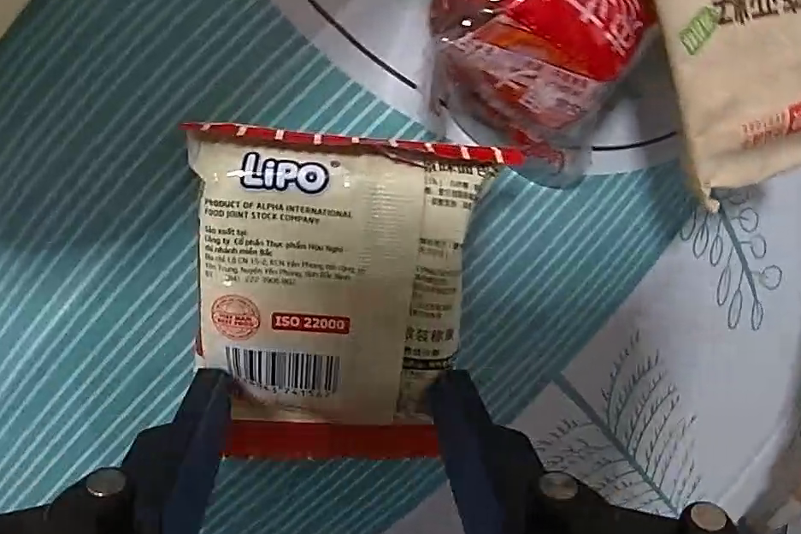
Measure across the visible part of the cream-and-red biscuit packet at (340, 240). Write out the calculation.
Actual size ≈ 6.3 cm
Opposite edges: (324, 421), (350, 137)
Size in the image = √((350 - 324)² + (421 - 137)²) = 285 px
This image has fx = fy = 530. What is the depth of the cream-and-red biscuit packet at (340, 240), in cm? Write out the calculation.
Depth = focal length · actual size / size in the image = 530 · 6.3 / 285 = 11.7 cm
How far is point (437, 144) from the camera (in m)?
0.106
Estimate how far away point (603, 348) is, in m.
0.130
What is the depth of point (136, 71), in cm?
10.0
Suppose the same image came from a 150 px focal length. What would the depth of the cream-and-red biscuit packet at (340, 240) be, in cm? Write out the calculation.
Depth = focal length · actual size / size in the image = 150 · 6.3 / 285 = 3.3 cm
